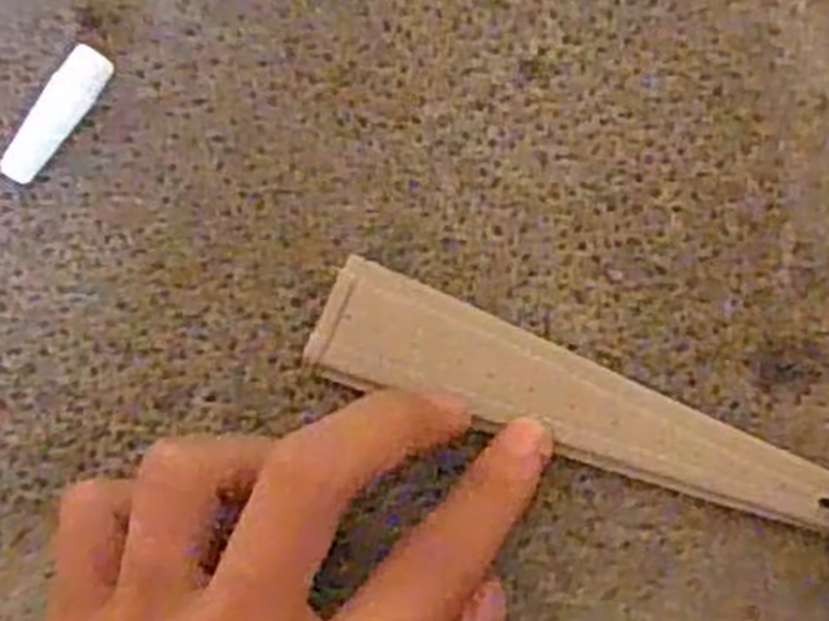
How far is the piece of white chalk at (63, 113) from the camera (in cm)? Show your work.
Edge pixels: (100, 53), (7, 177)
Actual size: about 3.8 cm
Size in pixels = sqrt((100 - 7)^2 + (177 - 53)^2) = 155 px
Focal length: about 1120 px
Depth = focal length * actual size / size in pixels = 1120 * 3.8 / 155 = 27.5 cm
